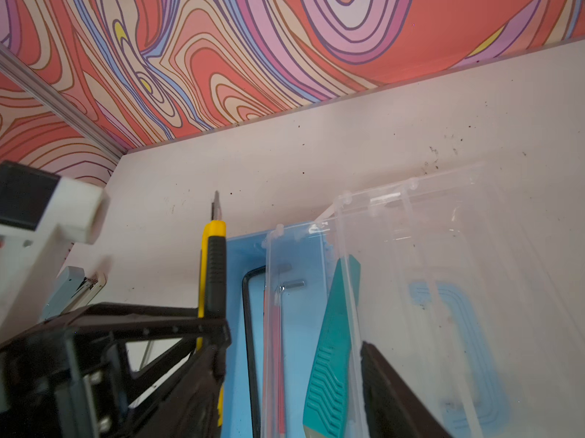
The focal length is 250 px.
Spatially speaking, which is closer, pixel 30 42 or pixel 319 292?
pixel 319 292

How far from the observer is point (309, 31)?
0.440 metres

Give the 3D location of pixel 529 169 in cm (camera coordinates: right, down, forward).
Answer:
(29.3, -5.7, 31.1)

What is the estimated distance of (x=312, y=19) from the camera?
1.398 feet

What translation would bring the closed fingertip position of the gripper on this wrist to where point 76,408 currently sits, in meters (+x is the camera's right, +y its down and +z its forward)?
(-0.094, 0.030, 0.014)

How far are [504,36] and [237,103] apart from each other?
1.662ft

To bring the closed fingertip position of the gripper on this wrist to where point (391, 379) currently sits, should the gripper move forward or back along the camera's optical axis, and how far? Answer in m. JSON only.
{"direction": "back", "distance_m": 0.022}

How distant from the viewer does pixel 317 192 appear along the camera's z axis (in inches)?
16.18

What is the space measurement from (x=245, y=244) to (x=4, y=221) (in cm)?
23.9

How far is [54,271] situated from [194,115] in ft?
1.901

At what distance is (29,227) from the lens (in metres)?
0.121

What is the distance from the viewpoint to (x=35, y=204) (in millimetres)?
123

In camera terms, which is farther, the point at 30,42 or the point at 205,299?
the point at 30,42

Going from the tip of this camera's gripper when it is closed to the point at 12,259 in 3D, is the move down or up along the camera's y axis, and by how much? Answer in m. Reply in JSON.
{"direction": "up", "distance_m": 0.032}

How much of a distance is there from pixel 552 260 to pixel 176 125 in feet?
2.502

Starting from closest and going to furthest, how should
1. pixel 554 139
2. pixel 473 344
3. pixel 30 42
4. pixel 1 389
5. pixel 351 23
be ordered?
pixel 1 389 → pixel 473 344 → pixel 554 139 → pixel 351 23 → pixel 30 42

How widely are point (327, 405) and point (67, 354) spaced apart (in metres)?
0.175

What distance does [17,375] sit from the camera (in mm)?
105

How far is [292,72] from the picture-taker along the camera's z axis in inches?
19.89

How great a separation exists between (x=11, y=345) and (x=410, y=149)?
1.463ft

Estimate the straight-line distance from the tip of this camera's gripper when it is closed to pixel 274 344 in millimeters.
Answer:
246

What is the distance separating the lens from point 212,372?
0.084 m

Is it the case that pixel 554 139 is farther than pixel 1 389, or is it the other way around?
pixel 554 139

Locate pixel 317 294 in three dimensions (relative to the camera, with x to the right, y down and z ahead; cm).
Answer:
(3.3, 9.4, 32.9)

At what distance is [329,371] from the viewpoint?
0.674 ft

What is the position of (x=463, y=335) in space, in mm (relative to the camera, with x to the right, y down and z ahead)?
(175, 112, 258)

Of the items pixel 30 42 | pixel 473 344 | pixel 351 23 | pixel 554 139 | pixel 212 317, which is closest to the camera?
pixel 212 317
